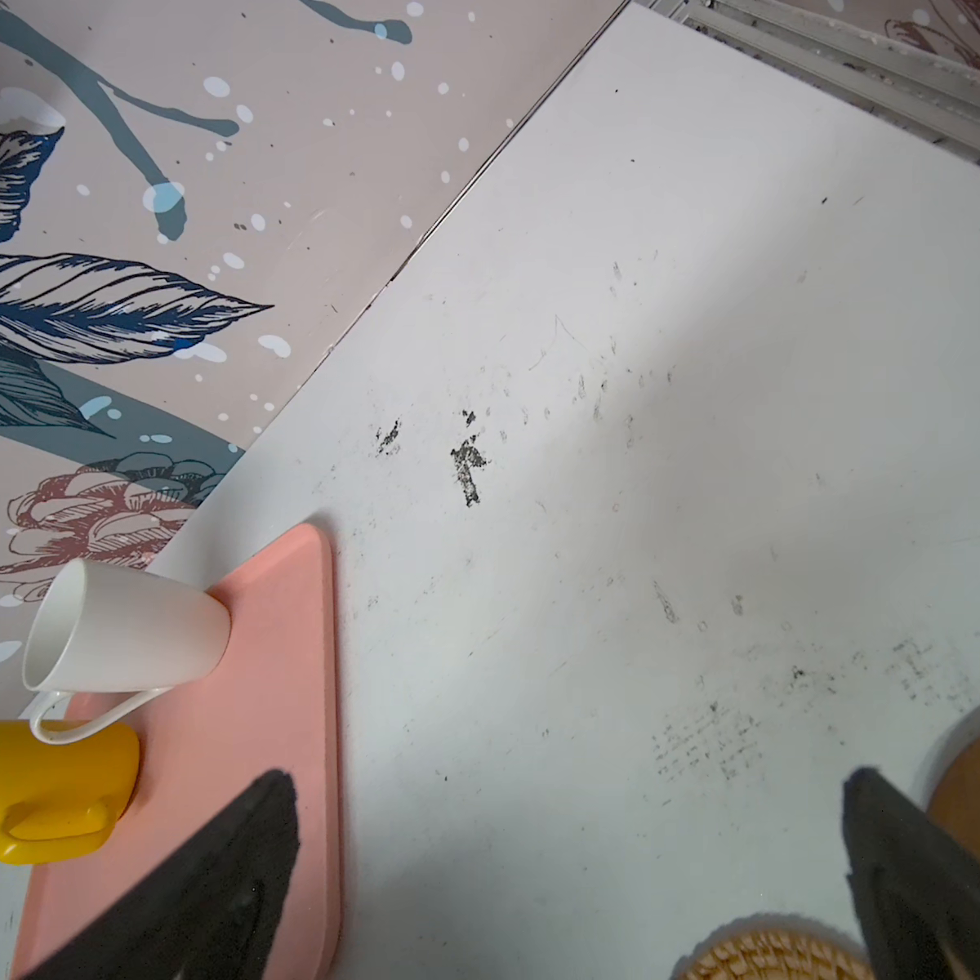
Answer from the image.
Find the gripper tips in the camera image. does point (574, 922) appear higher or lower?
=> In the camera image, point (574, 922) appears lower than the gripper tips.
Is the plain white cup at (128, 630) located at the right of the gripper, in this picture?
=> no
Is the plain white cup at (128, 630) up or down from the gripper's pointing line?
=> In the gripper frame, the vertical direction toward the plain white cup at (128, 630) is down.
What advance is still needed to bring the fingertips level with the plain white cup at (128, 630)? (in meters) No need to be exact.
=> The plain white cup at (128, 630) is 0.23 meters ahead.
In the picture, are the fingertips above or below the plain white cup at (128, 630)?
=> In the picture, the fingertips are below the plain white cup at (128, 630).
